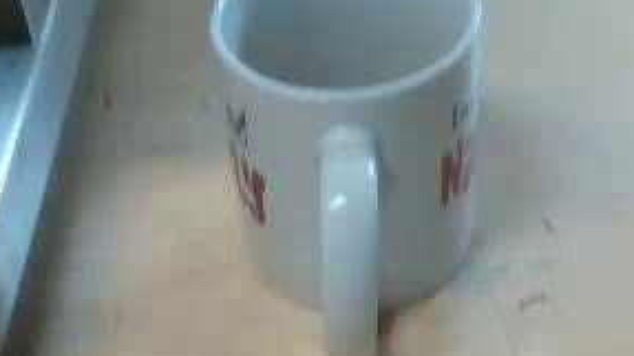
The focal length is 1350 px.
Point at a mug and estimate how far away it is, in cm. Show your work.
Pixel: (350, 135)
Opposite edges: (228, 148), (473, 148)
Size in pixels = 473 − 228 = 245 px
Physical size ≈ 7.6 cm
Depth = focal length × physical size / size in pixels = 1350 × 7.6 / 245 = 41.9 cm
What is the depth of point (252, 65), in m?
0.430
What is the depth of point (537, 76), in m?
0.524
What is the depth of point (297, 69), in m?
0.450
